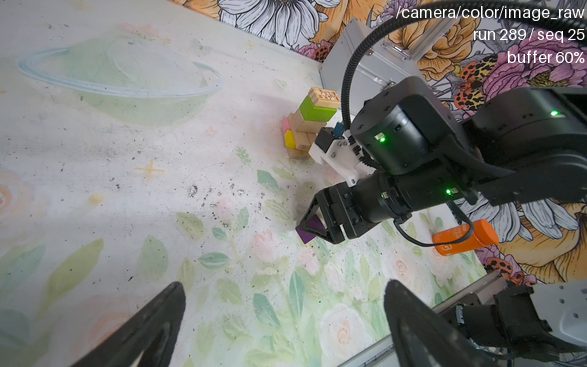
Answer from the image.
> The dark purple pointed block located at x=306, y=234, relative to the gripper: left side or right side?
Right
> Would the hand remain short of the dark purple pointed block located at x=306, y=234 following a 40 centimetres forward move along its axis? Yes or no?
No
